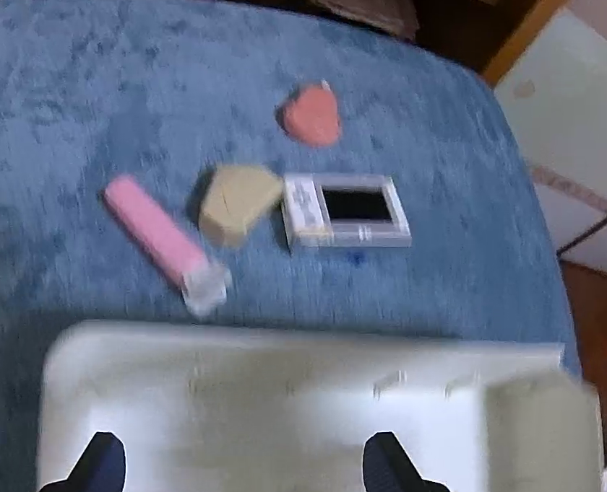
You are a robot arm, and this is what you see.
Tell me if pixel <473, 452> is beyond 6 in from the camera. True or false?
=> true
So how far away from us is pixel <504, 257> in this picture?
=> 14.8 in
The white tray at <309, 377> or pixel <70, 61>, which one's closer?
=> the white tray at <309, 377>
